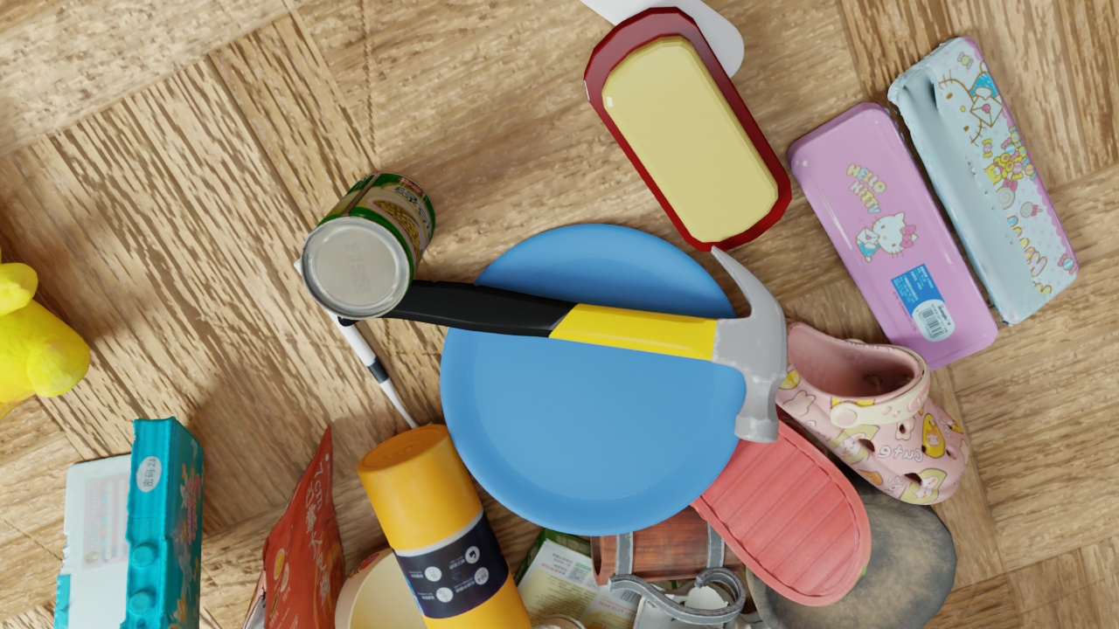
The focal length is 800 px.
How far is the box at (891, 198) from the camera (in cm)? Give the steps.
Edges: (893, 81), (1028, 318)
Actual size across the view ≈ 19.5 cm
Size in pixels = √((1028 − 893)² + (318 − 81)²) = 273 px
Distance = focal length × actual size / size in pixels = 800 × 19.5 / 273 = 57.1 cm
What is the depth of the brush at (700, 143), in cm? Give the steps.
Edges: (618, 23), (754, 239)
Actual size across the view ≈ 17.1 cm
Size in pixels = √((754 − 618)² + (239 − 23)²) = 255 px
Distance = focal length × actual size / size in pixels = 800 × 17.1 / 255 = 53.6 cm
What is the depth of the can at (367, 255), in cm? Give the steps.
Edges: (423, 190), (321, 305)
Actual size across the view ≈ 10.2 cm
Size in pixels = √((423 − 321)² + (305 − 190)²) = 154 px
Distance = focal length × actual size / size in pixels = 800 × 10.2 / 154 = 53.0 cm
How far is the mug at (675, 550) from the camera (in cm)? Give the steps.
Edges: (592, 562), (738, 559)
Actual size across the view ≈ 11.6 cm
Size in pixels = √((738 − 592)² + (562 − 559)²) = 146 px
Distance = focal length × actual size / size in pixels = 800 × 11.6 / 146 = 63.6 cm
